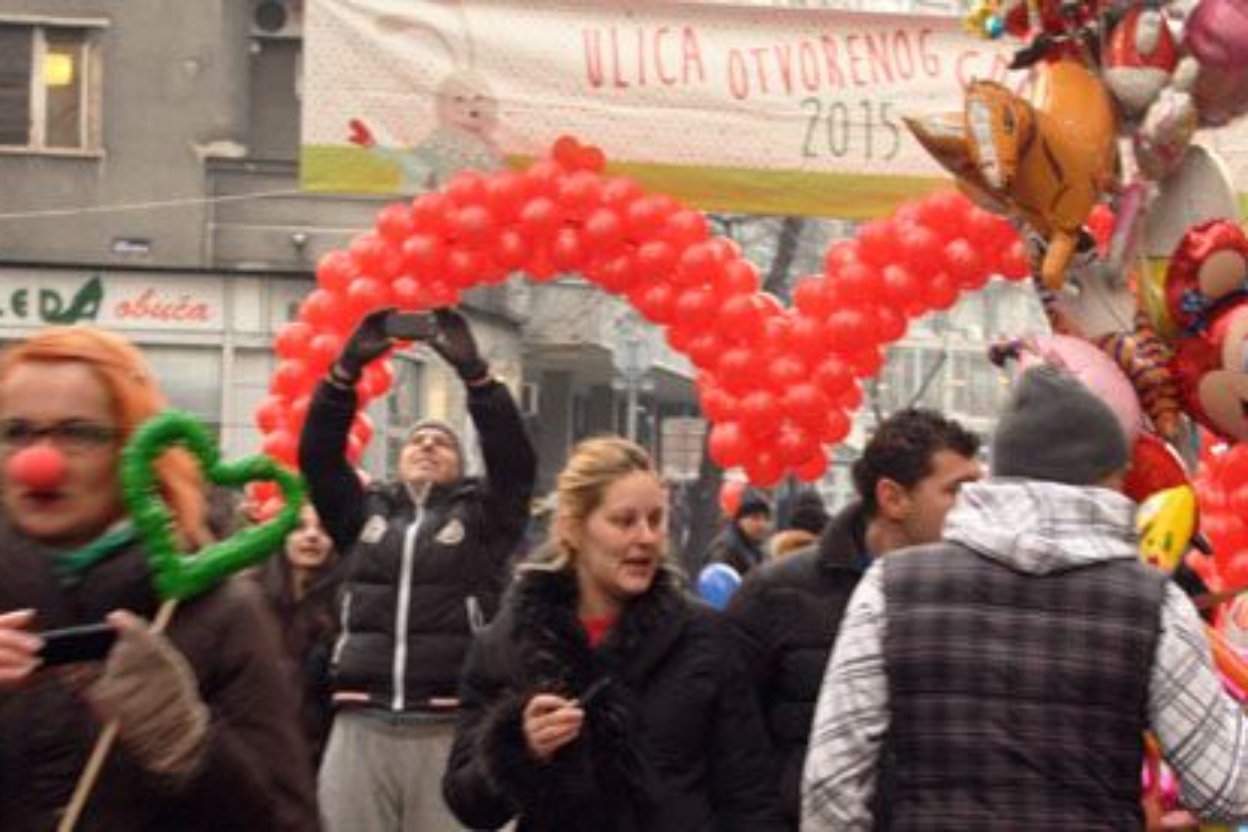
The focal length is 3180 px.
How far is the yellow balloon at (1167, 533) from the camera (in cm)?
894.5
